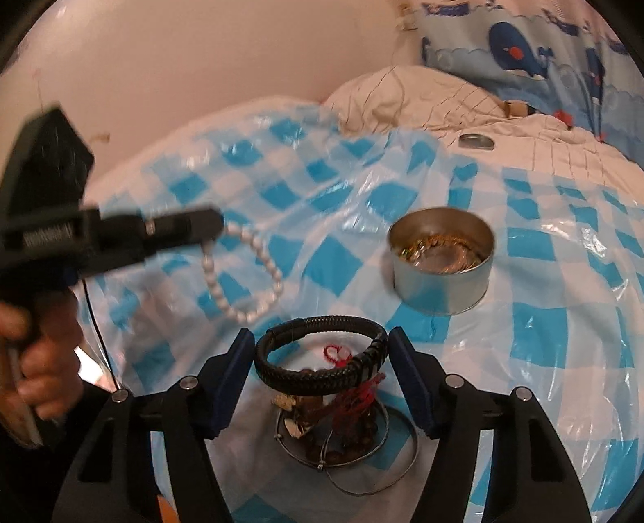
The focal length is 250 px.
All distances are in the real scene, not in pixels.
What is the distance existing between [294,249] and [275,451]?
0.731ft

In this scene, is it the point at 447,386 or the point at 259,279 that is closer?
the point at 447,386

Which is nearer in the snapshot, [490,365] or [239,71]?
[490,365]

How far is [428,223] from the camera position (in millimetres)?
236

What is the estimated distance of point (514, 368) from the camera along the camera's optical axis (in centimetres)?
12.8

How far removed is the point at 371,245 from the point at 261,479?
0.232 metres

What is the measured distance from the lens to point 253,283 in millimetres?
270

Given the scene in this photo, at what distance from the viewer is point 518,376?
122mm

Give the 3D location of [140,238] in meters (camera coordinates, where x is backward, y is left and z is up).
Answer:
(-0.096, 0.085, 0.012)

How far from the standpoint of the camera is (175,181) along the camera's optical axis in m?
0.339

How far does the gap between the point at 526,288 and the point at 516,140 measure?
0.591 meters

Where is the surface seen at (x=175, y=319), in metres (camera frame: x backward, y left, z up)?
(-0.240, 0.162, -0.063)

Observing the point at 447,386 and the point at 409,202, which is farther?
the point at 409,202

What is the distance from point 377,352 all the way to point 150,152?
1.679 ft

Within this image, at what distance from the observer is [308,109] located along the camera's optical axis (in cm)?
49.2

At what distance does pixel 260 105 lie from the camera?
47.3cm

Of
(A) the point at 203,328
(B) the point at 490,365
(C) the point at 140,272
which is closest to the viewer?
(B) the point at 490,365

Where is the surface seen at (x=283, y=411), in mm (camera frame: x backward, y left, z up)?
(-138, 25, -95)

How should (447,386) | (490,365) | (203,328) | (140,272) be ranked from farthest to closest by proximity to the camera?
(140,272) > (203,328) > (490,365) > (447,386)

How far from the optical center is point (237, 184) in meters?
0.366

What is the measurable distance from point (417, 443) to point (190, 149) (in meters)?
0.492

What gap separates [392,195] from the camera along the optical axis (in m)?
0.278

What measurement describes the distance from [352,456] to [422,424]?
7.8 centimetres
